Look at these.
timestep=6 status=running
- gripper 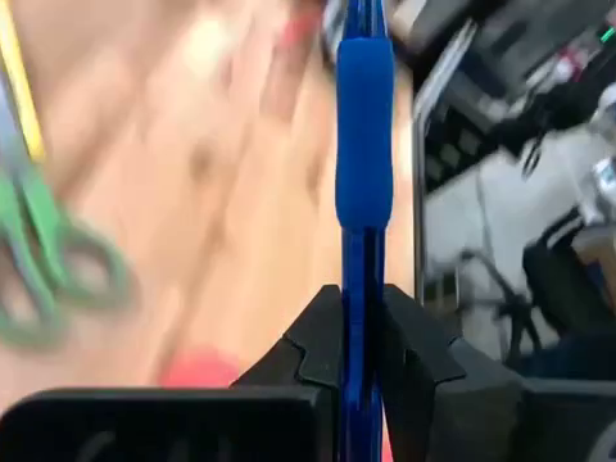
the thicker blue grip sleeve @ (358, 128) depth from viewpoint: 8.4 centimetres
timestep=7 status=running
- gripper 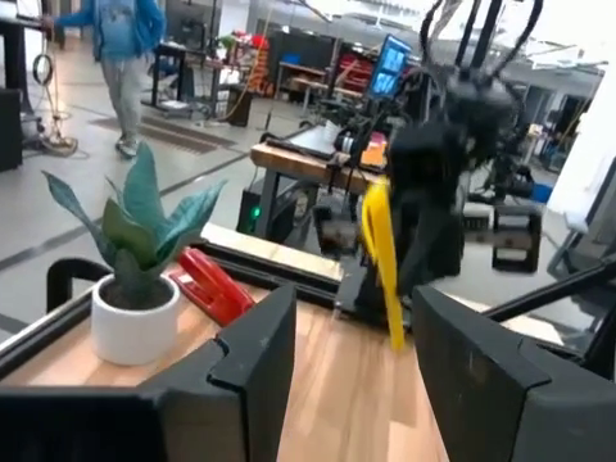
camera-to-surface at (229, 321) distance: 58.9 centimetres
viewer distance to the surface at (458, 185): 35.6 centimetres
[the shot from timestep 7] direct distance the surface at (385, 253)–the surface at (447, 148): 11.0 centimetres
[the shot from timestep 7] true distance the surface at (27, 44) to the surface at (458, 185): 462.0 centimetres
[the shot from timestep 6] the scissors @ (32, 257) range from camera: 24.7 centimetres
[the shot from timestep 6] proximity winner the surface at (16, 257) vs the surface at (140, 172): the surface at (16, 257)
